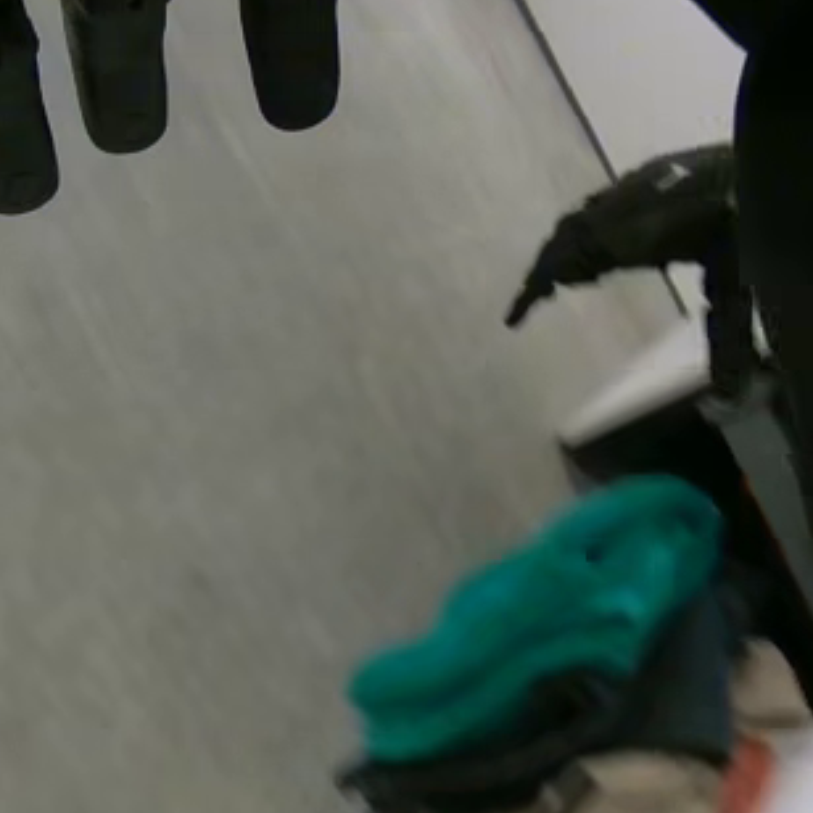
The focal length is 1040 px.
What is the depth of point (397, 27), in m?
1.907
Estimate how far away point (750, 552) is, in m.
1.774
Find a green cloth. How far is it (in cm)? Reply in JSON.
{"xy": [584, 595], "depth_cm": 55.6}
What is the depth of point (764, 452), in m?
1.580
